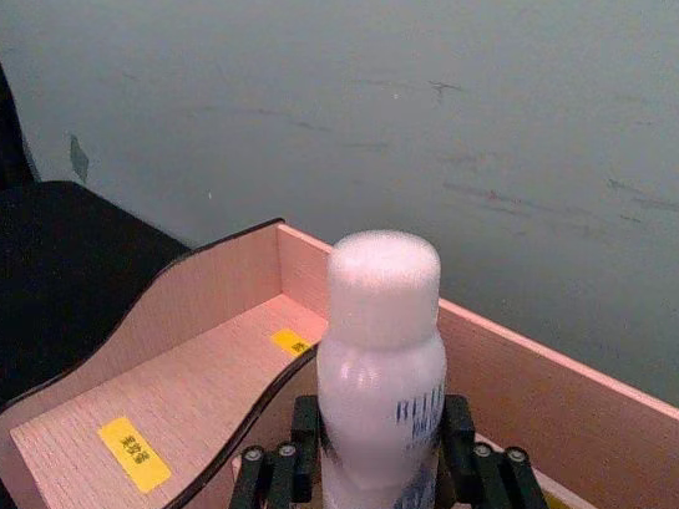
### how far away is the surface at x=287, y=508 from the camera in this shot
(Unit: cm)
11.8

### What's the distance to the white plastic facial cleanser bottle at x=381, y=332 from the camera position (cm)?
12.9

### Would you say the surface at x=217, y=107 sits under 90 cm away from the camera? True or false?
true

### What distance is the surface at x=274, y=1 from the camera at (cm)?
35.7

